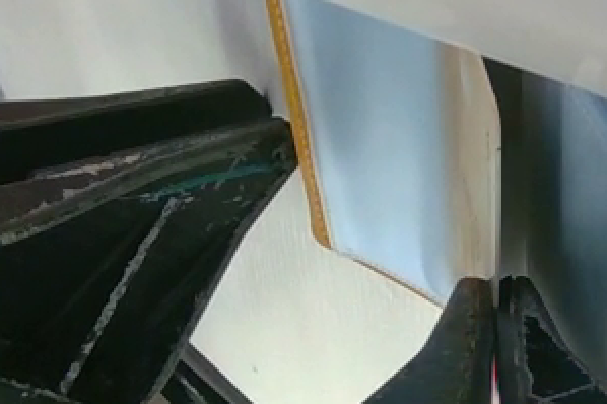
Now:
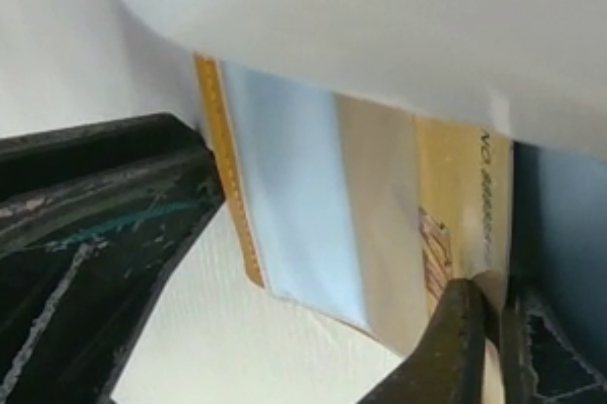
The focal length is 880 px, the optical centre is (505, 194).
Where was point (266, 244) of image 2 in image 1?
[334, 209]
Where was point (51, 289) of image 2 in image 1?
[144, 235]
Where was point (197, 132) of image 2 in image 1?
[266, 99]
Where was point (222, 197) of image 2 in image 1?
[294, 164]
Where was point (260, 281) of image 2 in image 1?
[326, 241]
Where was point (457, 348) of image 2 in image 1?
on the gripper
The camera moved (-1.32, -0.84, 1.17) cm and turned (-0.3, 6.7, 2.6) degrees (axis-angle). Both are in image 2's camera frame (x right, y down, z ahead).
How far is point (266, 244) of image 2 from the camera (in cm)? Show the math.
Match in image 1: (334, 209)
Lens distortion: small
Without the rotation = (334, 209) rotated by (0.3, -6.7, -2.6) degrees = (225, 215)
Parallax in x = 225 - 266 = -41 px
Pixels from centre = 225 - 505 = -280 px
Depth = (focal length · move right - pixels from centre · move ahead) / parallax = (880 · (-1.32) - (-280) · 1.17) / (-41) = (-1161.6 - (-327.6)) / (-41) = -834 / (-41) = 20.3 cm
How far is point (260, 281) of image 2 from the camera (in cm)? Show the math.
Match in image 1: (326, 241)
Lens distortion: small
Without the rotation = (326, 241) rotated by (0.3, -6.7, -2.6) degrees = (218, 248)
Parallax in x = 218 - 260 = -42 px
Pixels from centre = 218 - 505 = -287 px
Depth = (focal length · move right - pixels from centre · move ahead) / parallax = (880 · (-1.32) - (-287) · 1.17) / (-42) = (-1161.6 - (-335.79)) / (-42) = -825.81 / (-42) = 19.7 cm
